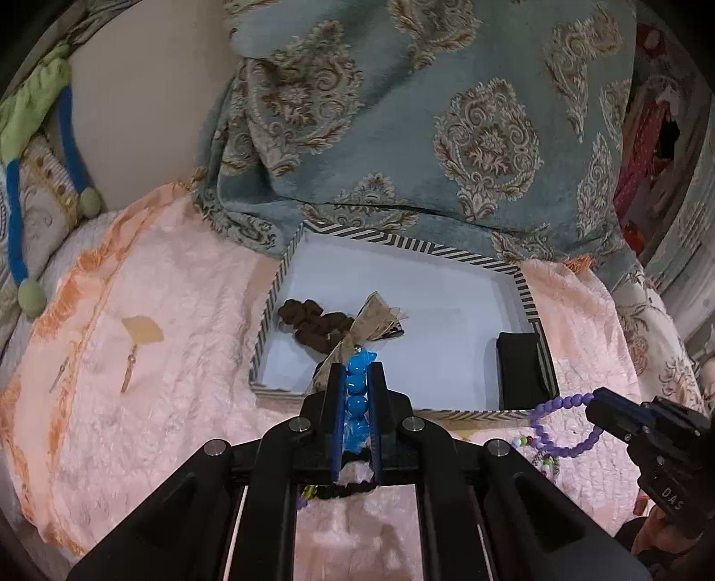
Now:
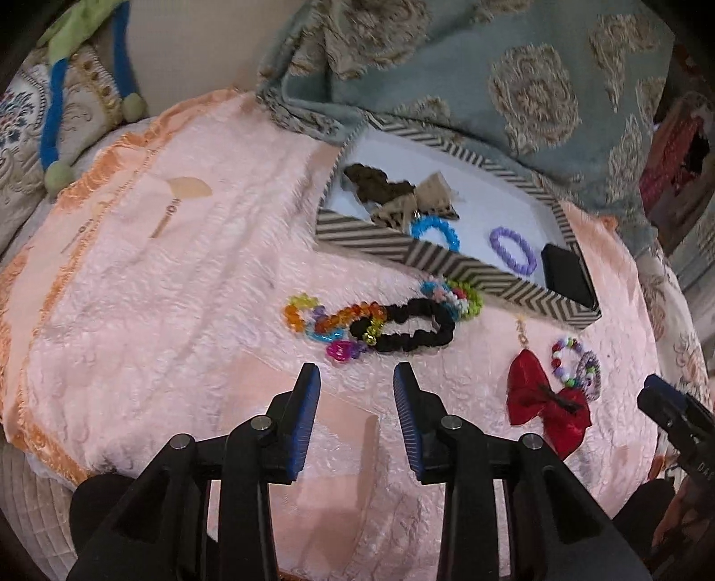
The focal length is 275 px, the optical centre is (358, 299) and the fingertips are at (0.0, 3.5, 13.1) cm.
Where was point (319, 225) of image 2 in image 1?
[255, 390]
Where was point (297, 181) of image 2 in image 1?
[235, 327]
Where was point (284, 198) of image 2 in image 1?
[222, 353]
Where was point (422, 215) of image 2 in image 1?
[363, 346]
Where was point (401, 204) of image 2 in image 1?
[337, 355]
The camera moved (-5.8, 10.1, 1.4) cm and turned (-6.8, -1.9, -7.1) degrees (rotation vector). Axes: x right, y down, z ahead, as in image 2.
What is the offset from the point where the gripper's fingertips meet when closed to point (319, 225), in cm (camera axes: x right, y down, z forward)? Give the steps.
Same point in image 1: (255, 390)
Lens distortion: too large to triangulate
Depth ~ 21.4 cm
Right of the camera ~ -3.1 cm
Down from the camera ~ -6.0 cm
From the fingertips = (right, down, depth) - fingertips = (-3.1, -6.0, 21.4) - (0.0, 3.5, 13.1) = (-3.1, -9.5, 8.3) cm
Between the fingers? no
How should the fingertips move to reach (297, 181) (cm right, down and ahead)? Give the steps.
Same point in image 1: (235, 327)
Lens distortion: too large to triangulate
Depth ~ 25.2 cm
Right of the camera ~ -6.0 cm
Down from the camera ~ -11.8 cm
From the fingertips = (right, down, depth) - fingertips = (-6.0, -11.8, 25.2) - (0.0, 3.5, 13.1) = (-6.0, -15.3, 12.1) cm
Between the fingers? no
